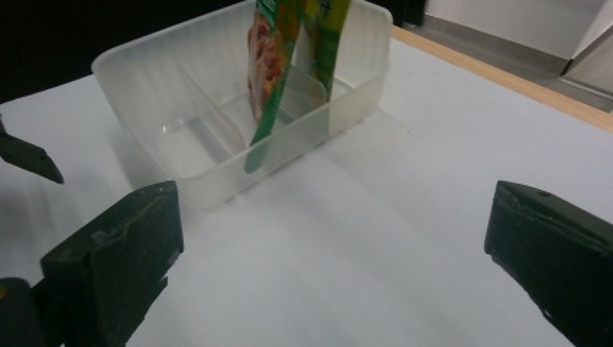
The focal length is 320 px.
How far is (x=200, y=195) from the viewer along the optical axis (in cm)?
23.9

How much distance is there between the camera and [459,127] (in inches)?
11.95

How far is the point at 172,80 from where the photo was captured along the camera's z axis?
309 mm

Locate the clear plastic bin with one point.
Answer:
[181, 181]

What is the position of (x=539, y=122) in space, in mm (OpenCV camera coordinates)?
(225, -49, 300)

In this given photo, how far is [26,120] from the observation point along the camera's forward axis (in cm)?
37.0

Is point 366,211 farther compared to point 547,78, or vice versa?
point 547,78

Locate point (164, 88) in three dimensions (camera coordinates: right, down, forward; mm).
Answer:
(-140, -83, 309)

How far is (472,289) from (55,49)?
1317mm

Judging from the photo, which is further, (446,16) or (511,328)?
(446,16)

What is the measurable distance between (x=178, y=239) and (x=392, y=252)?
0.579ft

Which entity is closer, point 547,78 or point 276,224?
point 276,224

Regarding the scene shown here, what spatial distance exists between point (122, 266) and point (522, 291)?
23.1 centimetres

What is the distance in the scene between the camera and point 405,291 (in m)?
0.207

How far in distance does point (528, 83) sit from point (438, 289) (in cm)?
30.8

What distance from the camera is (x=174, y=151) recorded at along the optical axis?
312mm

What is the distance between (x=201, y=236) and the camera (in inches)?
9.75

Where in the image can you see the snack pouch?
(289, 64)

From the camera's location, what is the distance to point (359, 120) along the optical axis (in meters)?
0.316
